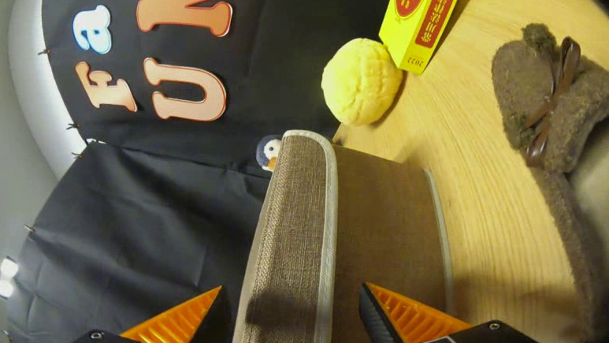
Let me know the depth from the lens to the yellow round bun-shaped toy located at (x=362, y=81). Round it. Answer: About 0.37 metres.
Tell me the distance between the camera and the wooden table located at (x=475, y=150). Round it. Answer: About 0.20 metres.
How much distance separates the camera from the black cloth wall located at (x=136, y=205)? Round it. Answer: About 0.97 metres.
